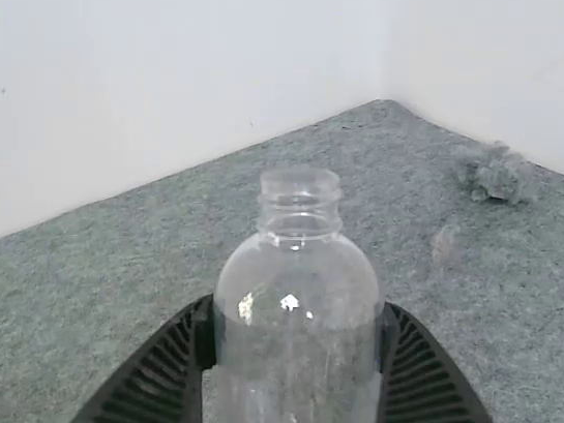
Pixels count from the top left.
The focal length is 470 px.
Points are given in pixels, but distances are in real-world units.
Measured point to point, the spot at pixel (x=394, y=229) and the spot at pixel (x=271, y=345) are 305 millimetres apart.
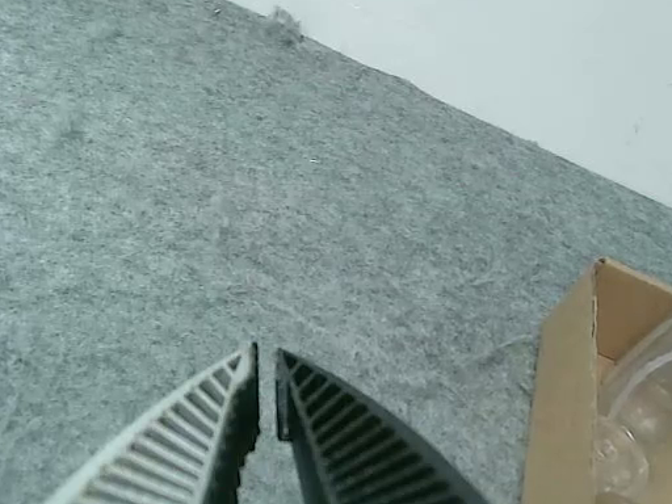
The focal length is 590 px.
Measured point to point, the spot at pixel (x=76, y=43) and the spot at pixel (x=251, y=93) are 97 millimetres apart.
